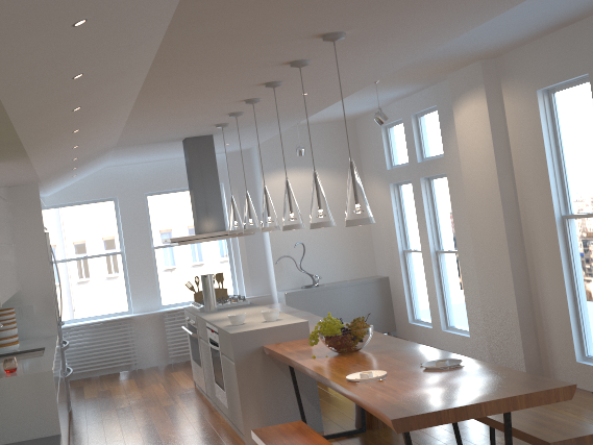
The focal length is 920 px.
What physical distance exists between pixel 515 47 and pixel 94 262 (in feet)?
20.3

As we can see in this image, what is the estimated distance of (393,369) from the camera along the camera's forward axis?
5.21 meters

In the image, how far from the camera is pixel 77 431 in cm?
814

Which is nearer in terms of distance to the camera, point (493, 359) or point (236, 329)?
point (236, 329)

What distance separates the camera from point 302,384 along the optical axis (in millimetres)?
6943

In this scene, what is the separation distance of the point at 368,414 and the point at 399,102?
4261 millimetres

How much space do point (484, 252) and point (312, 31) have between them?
4.21 metres

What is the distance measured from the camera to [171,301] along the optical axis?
11.7 metres

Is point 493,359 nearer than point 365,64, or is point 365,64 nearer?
point 365,64

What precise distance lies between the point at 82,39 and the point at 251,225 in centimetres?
420

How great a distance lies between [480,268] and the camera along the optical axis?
839 cm

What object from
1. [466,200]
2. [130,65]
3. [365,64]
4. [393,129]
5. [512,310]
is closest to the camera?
[130,65]

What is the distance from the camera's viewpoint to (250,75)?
18.7 feet

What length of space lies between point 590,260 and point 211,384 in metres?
3.45

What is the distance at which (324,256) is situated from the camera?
37.7ft

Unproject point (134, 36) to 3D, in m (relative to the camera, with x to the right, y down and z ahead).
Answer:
(-0.68, -0.78, 3.84)

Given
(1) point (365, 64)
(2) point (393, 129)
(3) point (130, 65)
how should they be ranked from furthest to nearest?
1. (2) point (393, 129)
2. (1) point (365, 64)
3. (3) point (130, 65)

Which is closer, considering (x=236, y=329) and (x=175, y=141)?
(x=236, y=329)

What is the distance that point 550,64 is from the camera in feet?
22.9

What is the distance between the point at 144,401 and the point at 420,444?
3765 millimetres

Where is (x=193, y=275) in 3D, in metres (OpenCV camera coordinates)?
(-1.31, 0.67, 11.74)

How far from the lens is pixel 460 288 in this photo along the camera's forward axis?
9.42m

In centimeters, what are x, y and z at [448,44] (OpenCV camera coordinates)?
(111, -130, 673)
